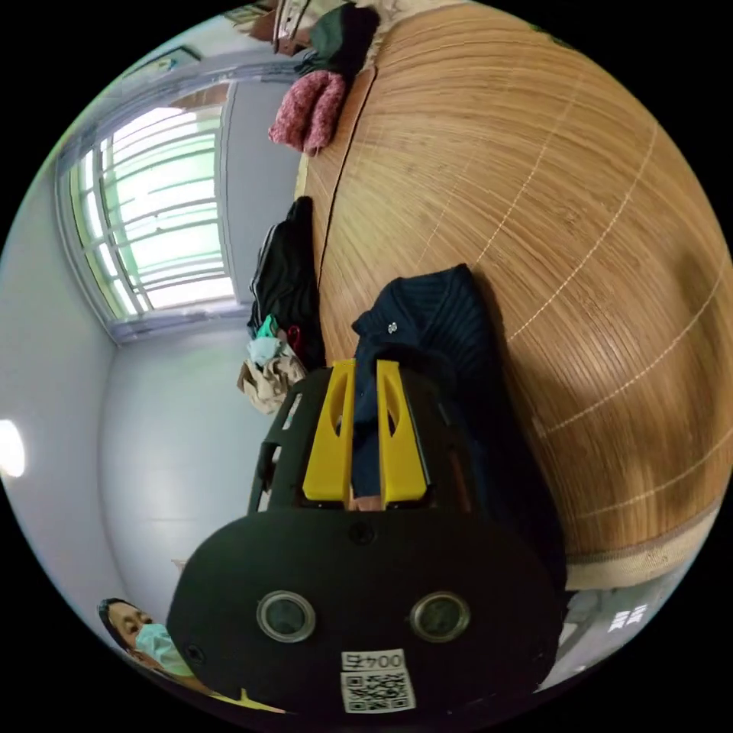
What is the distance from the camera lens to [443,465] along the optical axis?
66 millimetres

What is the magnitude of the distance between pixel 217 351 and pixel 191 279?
942mm

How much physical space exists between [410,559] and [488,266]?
18.1 cm

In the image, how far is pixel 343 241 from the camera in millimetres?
417

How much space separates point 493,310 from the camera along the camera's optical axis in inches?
5.59

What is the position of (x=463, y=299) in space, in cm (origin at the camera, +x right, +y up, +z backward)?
(7.3, 5.5, -14.7)

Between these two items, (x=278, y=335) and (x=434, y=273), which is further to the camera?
(x=278, y=335)

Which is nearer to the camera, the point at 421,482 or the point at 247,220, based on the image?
the point at 421,482

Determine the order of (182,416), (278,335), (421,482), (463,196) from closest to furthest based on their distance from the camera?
(421,482) < (463,196) < (278,335) < (182,416)

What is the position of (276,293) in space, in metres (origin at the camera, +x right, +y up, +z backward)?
(-0.345, 0.294, -0.727)

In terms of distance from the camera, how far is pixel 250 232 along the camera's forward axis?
62.80 inches

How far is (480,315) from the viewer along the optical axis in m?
0.14

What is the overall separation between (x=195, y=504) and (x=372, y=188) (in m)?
2.54

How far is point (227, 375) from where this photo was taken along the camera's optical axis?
84.13 inches

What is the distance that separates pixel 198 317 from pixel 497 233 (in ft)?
9.93

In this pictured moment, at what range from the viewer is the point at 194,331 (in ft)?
7.30

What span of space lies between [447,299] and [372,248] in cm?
20.6

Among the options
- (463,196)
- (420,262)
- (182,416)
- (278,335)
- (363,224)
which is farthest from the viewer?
(182,416)

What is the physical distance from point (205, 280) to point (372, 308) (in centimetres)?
274.6

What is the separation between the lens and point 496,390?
0.14 m

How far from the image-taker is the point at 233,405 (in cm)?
200.9

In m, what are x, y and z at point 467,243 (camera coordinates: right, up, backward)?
(0.085, 0.109, -0.150)

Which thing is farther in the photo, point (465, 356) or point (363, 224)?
point (363, 224)
